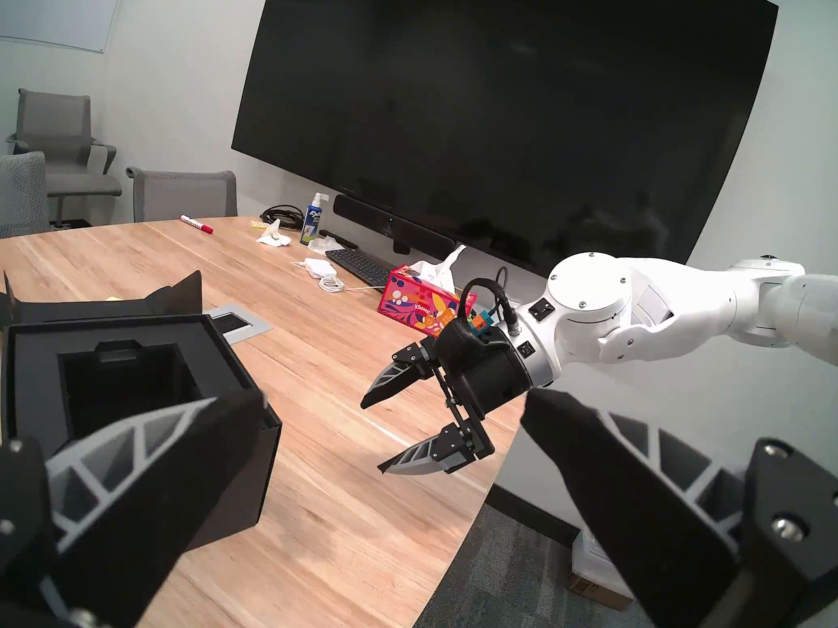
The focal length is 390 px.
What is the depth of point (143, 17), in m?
1.85
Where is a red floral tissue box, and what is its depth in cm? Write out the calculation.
Location: (414, 303)
Endpoints: (408, 326), (428, 283)
Size in pixels = √((428 − 408)² + (326 − 283)²) = 47 px
True size ≈ 12.5 cm
Depth = focal length × true size ÷ size in pixels = 390 × 12.5 ÷ 47 = 103.7 cm
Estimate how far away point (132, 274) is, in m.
0.81
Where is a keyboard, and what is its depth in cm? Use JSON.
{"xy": [367, 269], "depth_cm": 131.0}
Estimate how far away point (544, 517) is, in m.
1.43
